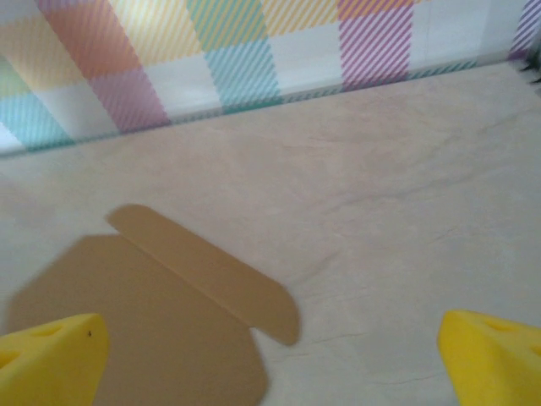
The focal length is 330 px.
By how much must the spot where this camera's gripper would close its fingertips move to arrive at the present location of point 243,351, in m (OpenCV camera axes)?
(-0.019, 0.075, 0.154)

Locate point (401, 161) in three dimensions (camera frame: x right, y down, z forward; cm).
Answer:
(13.7, -4.3, 33.5)

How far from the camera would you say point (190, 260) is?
0.31 m

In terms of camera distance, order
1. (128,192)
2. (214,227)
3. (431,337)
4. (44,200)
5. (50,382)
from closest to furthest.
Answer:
(50,382)
(431,337)
(214,227)
(128,192)
(44,200)

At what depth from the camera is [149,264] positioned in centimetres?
32.2

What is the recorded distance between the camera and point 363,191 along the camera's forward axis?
0.32 metres

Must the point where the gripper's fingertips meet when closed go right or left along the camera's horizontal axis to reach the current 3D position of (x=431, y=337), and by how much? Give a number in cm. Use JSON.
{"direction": "right", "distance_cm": 11.1}

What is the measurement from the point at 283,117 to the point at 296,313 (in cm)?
26.4

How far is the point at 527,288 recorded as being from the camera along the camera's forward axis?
23.2cm

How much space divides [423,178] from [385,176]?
0.113 ft

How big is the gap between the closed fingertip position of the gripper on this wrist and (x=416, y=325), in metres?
0.18

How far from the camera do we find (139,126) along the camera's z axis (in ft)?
1.69

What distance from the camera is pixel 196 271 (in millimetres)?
304

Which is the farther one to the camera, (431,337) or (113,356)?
(113,356)

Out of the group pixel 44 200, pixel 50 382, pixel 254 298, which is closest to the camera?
pixel 50 382

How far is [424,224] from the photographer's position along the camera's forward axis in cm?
28.3

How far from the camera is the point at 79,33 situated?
41.7 cm

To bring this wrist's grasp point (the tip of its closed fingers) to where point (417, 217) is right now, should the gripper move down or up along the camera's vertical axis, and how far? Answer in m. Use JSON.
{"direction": "up", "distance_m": 0.023}

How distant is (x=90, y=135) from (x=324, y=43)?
0.38 meters

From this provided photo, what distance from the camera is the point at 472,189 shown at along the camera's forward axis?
0.29 m

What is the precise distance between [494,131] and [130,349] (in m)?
0.40

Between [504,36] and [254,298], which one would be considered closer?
[254,298]

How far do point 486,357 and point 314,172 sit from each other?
0.29m

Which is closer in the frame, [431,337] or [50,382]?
[50,382]

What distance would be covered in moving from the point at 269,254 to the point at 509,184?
0.22m

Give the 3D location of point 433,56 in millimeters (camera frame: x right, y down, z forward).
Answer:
(218, -194, 431)

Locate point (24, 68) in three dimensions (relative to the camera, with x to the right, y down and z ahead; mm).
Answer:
(-332, -187, 452)
